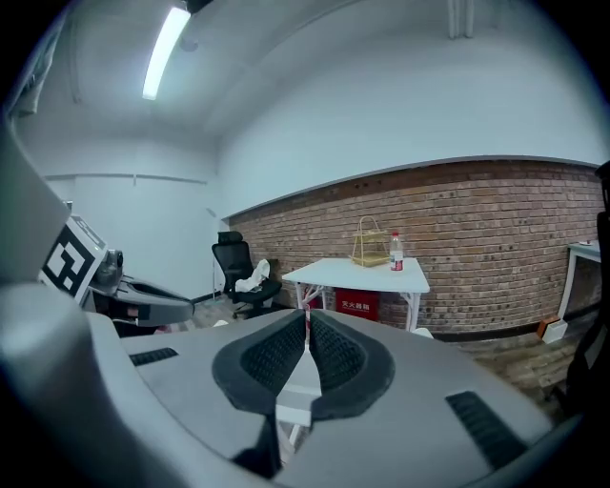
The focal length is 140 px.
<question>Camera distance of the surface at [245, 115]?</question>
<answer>Around 178 cm.</answer>
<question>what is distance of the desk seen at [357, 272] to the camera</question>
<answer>Around 82 cm.</answer>
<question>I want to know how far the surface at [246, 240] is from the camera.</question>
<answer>Around 221 cm.</answer>
